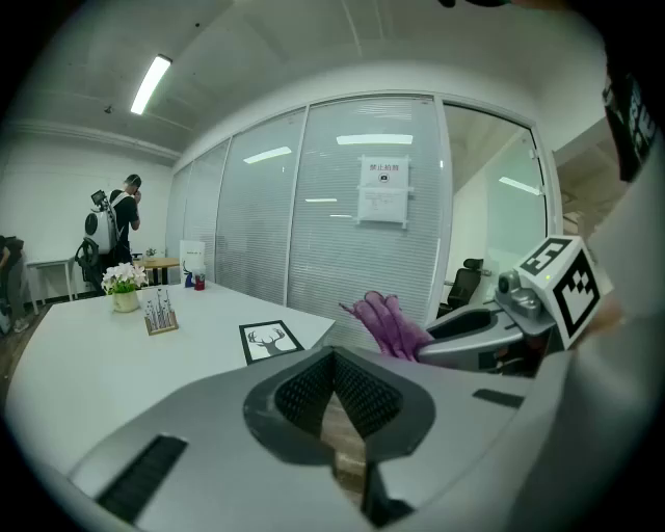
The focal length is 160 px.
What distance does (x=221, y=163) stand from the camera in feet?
5.108

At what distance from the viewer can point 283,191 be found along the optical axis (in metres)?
1.247

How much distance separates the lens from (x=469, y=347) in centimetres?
9.9

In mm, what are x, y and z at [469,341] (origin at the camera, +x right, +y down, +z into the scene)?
(120, 65, 104)

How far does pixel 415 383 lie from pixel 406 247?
3.420 ft

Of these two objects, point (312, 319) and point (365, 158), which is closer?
point (312, 319)

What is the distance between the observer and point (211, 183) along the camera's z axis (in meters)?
1.643

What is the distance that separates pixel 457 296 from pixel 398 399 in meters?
2.562

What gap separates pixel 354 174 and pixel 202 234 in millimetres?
2082

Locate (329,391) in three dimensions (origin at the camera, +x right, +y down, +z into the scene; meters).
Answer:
(-0.002, 0.085, 0.091)

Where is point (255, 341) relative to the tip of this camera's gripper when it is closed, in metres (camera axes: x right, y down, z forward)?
(-0.229, 0.158, 0.286)

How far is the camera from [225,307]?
0.605m

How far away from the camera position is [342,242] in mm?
1117

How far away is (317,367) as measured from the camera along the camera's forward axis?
8.0 centimetres

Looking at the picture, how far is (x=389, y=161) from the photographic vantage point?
3.110 ft

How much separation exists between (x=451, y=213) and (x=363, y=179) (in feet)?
2.109

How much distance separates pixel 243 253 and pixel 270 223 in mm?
451

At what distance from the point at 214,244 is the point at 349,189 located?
169.6 centimetres

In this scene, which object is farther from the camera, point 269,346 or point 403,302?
point 403,302

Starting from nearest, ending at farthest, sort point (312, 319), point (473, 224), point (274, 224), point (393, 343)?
point (393, 343)
point (312, 319)
point (274, 224)
point (473, 224)

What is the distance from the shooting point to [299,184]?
46.71 inches

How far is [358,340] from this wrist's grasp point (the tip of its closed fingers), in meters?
1.151

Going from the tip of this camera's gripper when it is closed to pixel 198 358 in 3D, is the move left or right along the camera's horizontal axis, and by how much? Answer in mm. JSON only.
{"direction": "left", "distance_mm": 333}

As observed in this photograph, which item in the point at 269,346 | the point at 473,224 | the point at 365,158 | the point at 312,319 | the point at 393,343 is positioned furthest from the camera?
the point at 473,224

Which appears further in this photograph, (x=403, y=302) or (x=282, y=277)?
(x=282, y=277)

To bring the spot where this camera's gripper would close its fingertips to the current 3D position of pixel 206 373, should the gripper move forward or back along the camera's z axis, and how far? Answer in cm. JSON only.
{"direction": "forward", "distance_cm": 13.7}

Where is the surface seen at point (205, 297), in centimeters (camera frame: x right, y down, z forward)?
(-65.3, 15.6, 66.7)
